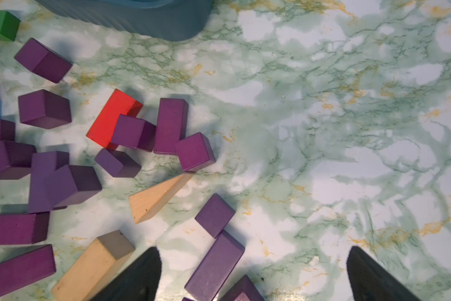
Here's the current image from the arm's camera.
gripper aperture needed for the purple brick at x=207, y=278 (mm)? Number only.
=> 29
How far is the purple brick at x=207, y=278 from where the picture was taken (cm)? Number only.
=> 19.0
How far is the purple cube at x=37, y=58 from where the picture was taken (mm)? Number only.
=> 213
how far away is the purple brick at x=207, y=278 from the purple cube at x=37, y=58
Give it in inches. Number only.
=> 11.4
